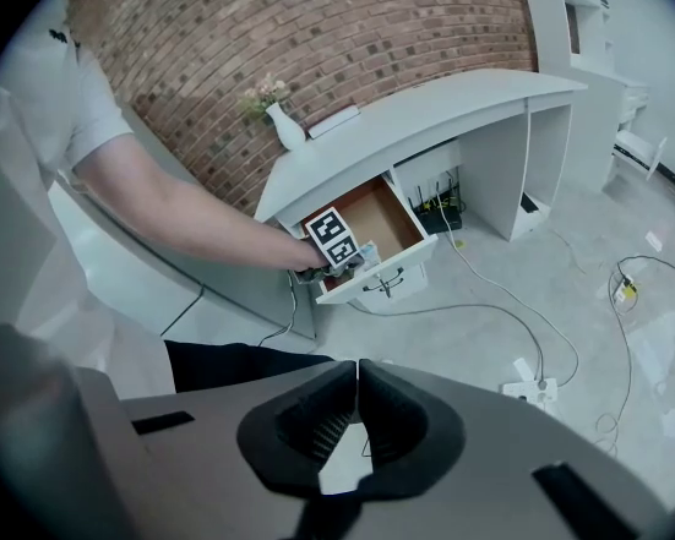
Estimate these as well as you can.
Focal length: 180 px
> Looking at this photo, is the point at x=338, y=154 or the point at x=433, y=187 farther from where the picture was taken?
the point at x=433, y=187
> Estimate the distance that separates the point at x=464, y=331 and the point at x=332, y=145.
~98.0 centimetres
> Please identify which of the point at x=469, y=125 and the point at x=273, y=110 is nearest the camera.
the point at x=469, y=125
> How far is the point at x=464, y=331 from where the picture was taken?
~75.9 centimetres
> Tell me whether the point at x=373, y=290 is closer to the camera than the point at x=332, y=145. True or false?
false
